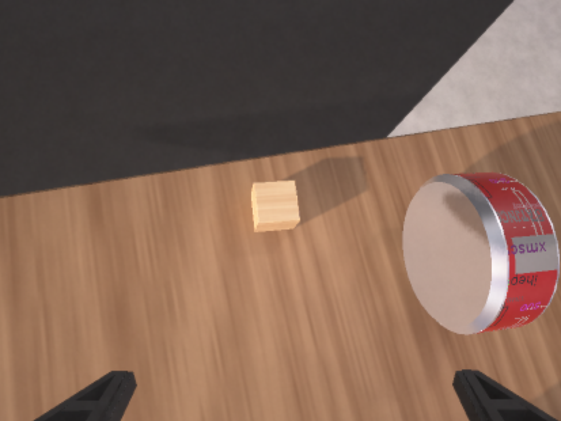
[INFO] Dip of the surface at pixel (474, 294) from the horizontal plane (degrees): 90
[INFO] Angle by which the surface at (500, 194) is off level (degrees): 29
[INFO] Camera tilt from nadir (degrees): 17
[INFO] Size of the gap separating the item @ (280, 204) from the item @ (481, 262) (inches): 2.7
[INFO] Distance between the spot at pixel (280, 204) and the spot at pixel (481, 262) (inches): 4.1
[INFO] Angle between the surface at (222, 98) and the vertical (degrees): 0
